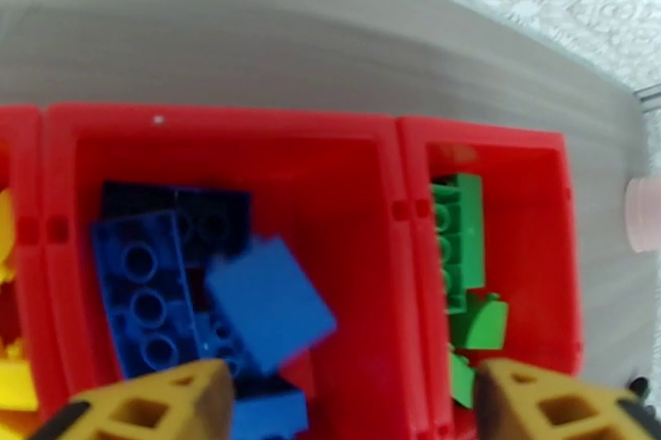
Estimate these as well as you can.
If you push the yellow brick at (9, 372) sideways from its left side, as seen from the camera, does it move toward the gripper or away from the gripper?
Toward the gripper
After mirroring the image top-to-bottom, is the yellow brick at (9, 372) on the left or right side?
Left
